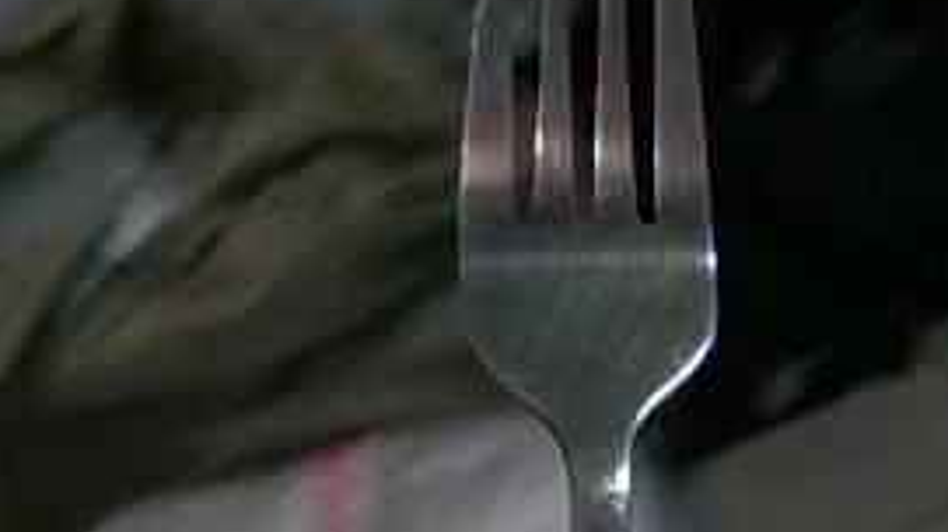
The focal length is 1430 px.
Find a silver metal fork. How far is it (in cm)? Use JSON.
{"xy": [585, 292], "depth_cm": 12.1}
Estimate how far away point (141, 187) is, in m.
1.02
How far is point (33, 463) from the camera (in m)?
0.98
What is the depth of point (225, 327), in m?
0.92
